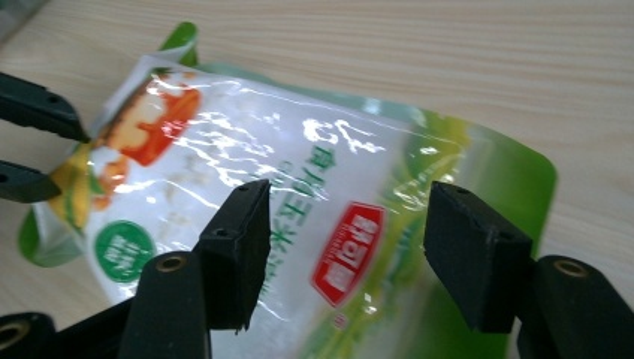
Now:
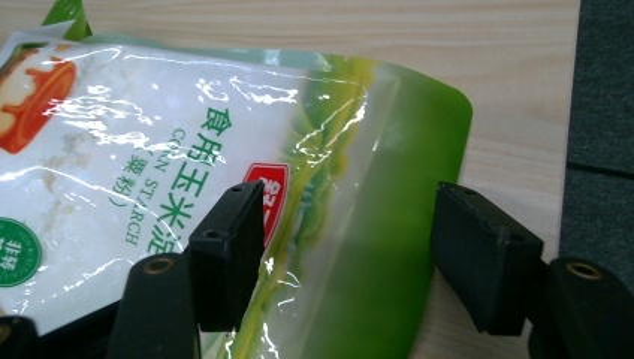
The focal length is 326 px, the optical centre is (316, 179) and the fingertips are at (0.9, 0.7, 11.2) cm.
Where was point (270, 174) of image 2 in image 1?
[368, 214]
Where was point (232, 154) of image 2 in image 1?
[334, 191]
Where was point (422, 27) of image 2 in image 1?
[507, 91]
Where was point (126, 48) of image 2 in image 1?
[245, 82]
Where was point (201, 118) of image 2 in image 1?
[307, 154]
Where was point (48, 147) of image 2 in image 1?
[173, 163]
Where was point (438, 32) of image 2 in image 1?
[524, 97]
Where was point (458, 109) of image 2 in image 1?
[543, 174]
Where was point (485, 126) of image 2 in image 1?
[569, 193]
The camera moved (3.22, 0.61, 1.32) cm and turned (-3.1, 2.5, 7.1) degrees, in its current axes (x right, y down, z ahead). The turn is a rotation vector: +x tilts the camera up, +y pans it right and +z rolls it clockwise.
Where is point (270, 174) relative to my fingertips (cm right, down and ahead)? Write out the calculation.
Same point in image 1: (368, 214)
Lens distortion: small
Without the rotation = (368, 214) rotated by (3.1, -2.5, -7.1) degrees = (356, 190)
Parallax in x = 356 - 270 = 86 px
Pixels from centre = 356 - 316 = 40 px
Depth = (focal length * move right - pixels from centre * move ahead) / parallax = (326 * 3.22 - 40 * 1.32) / 86 = (1049.72 - 52.8) / 86 = 996.92 / 86 = 11.6 cm
Right of the camera = (x - centre x) * depth / focal length = (270 - 316) * 11.6 / 326 = -1.6 cm
Down from the camera = (y - centre y) * depth / focal length = (174 - 179) * 11.6 / 326 = -0.2 cm
From the fingertips = (right, down, depth) - fingertips = (-1.6, -0.2, 11.6) - (0.9, 0.7, 11.2) = (-2.5, -0.9, 0.4) cm
Between the fingers? maybe
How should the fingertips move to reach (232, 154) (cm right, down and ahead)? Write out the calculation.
Same point in image 1: (334, 191)
Lens distortion: small
Without the rotation = (334, 191) rotated by (3.1, -2.5, -7.1) degrees = (320, 172)
Parallax in x = 320 - 232 = 88 px
Pixels from centre = 320 - 316 = 4 px
Depth = (focal length * move right - pixels from centre * move ahead) / parallax = (326 * 3.22 - 4 * 1.32) / 88 = (1049.72 - 5.28) / 88 = 1044.44 / 88 = 11.9 cm
Right of the camera = (x - centre x) * depth / focal length = (232 - 316) * 11.9 / 326 = -3.1 cm
Down from the camera = (y - centre y) * depth / focal length = (154 - 179) * 11.9 / 326 = -0.9 cm
From the fingertips = (right, down, depth) - fingertips = (-3.1, -0.9, 11.9) - (0.9, 0.7, 11.2) = (-4.0, -1.6, 0.7) cm
Between the fingers? maybe
